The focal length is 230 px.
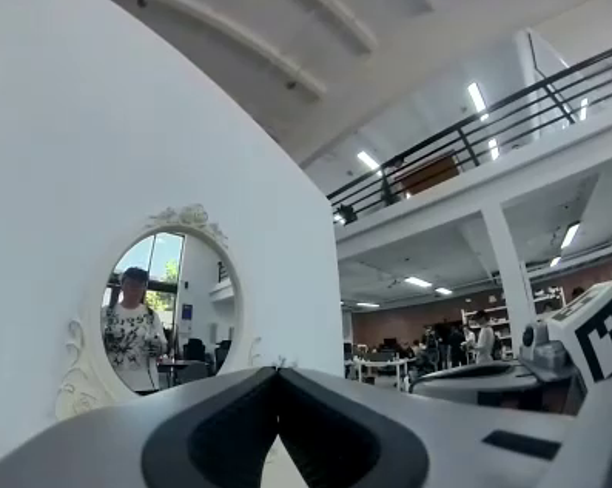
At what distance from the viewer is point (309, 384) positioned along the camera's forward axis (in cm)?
8.5

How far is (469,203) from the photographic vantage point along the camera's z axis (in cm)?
266.8

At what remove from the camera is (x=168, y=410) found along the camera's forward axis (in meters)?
0.059

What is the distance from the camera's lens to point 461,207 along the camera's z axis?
107.79 inches

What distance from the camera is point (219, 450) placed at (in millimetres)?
60

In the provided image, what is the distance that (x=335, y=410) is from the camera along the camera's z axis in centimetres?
6.7

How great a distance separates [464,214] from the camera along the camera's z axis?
2704mm

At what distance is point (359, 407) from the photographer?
0.068 metres

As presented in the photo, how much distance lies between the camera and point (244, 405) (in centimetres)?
7.4
